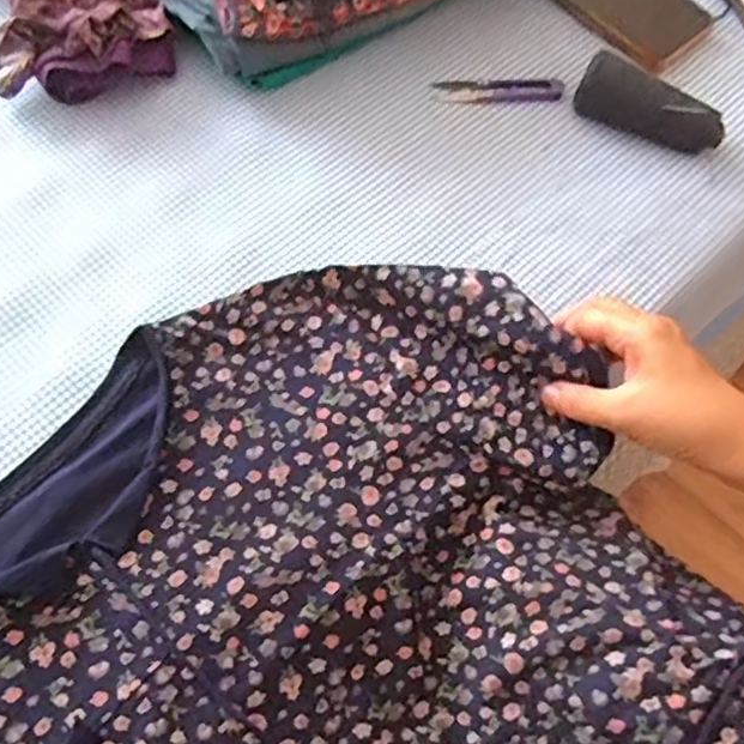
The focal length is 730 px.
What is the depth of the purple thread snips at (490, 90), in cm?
56.2
